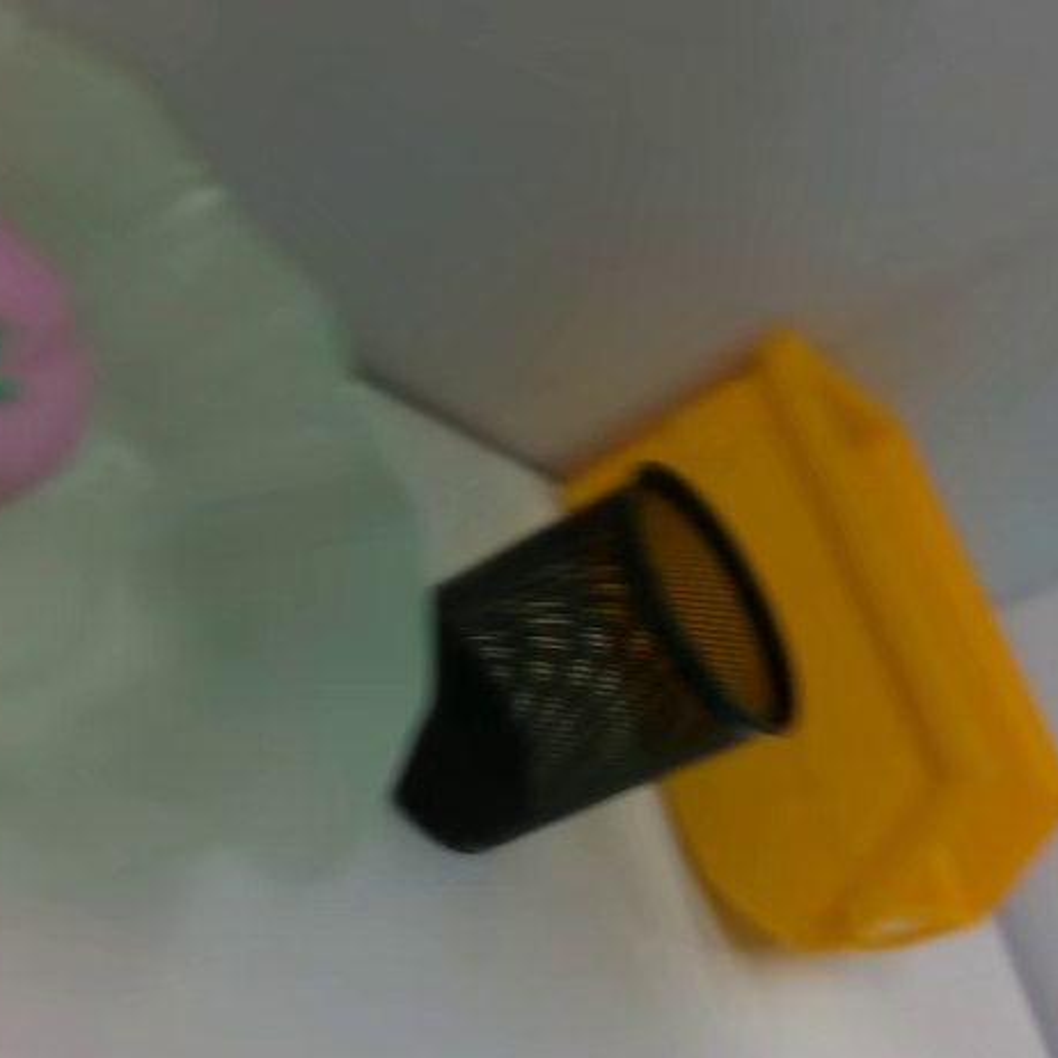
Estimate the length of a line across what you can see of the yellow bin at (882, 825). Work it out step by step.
Actual size: about 23.4 cm
Edge pixels: (685, 409), (938, 933)
Size in pixels = sqrt((938 - 685)^2 + (933 - 409)^2) = 582 px
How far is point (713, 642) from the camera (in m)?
0.420
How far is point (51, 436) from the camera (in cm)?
29.5
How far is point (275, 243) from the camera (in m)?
0.427
